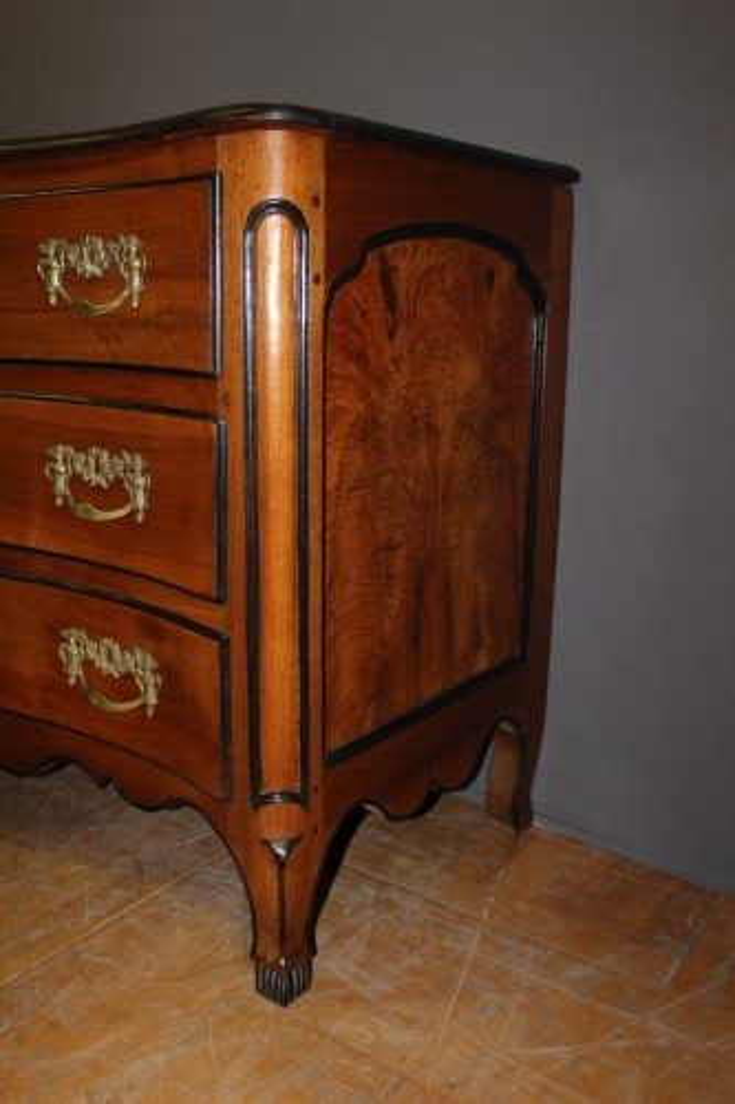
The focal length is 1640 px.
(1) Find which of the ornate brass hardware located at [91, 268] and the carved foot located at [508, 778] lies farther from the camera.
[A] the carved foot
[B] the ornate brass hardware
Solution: [A]
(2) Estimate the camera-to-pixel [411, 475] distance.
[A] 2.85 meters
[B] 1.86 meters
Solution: [B]
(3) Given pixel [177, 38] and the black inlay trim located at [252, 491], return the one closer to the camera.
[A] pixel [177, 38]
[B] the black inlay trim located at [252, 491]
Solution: [B]
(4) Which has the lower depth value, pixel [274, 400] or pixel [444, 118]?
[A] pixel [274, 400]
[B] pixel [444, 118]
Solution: [A]
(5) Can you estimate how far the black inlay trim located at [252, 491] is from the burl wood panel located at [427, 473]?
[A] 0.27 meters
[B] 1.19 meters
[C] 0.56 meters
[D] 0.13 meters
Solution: [A]
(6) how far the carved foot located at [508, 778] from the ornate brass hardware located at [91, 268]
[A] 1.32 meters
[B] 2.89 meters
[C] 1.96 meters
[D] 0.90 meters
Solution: [D]
